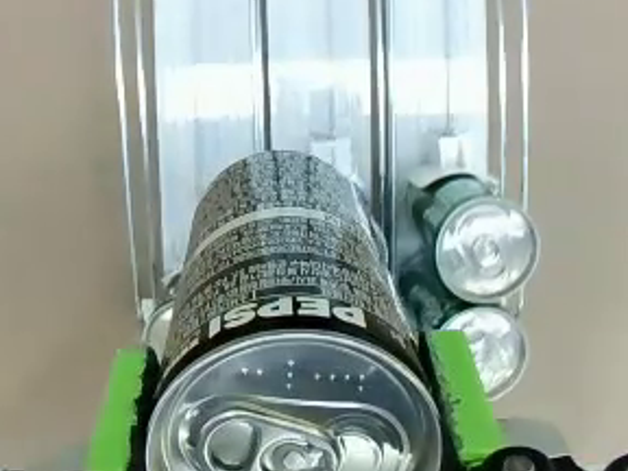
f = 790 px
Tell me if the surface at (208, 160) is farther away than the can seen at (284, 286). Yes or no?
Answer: Yes
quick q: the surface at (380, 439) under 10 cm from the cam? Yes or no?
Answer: No
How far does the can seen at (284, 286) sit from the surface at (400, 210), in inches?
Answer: The surface at (400, 210) and the can seen at (284, 286) are 14.7 in apart.
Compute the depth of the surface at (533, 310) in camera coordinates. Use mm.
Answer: In this image, the depth of the surface at (533, 310) is roughly 540 mm.
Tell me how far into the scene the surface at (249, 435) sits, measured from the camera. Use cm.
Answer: The camera is separated from the surface at (249, 435) by 12.4 cm.
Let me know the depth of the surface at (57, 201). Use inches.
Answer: In this image, the depth of the surface at (57, 201) is roughly 20.3 in.
